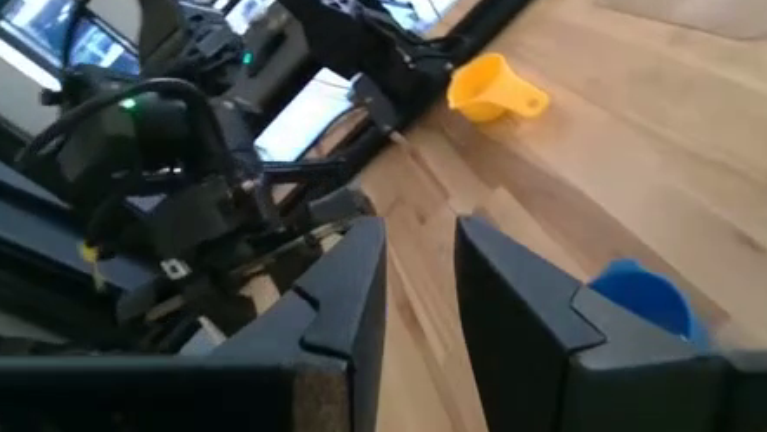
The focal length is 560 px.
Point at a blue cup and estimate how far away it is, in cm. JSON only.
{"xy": [635, 288], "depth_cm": 33.0}
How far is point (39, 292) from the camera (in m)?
2.631
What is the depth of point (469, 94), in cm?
61.2
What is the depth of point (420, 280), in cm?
52.4
